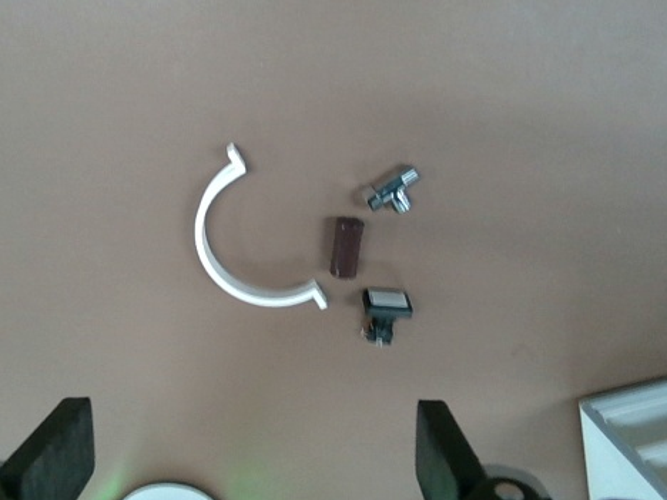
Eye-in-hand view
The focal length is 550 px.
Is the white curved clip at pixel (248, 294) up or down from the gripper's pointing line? down
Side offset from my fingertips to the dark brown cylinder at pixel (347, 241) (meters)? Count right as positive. 0.069
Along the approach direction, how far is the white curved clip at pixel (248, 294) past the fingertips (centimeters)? 42.8
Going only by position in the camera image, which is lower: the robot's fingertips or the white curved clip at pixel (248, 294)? the robot's fingertips
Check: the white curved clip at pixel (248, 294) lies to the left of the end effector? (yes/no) yes
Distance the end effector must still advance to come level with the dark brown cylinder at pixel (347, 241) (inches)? 16.2
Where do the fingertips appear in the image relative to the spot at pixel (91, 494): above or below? above
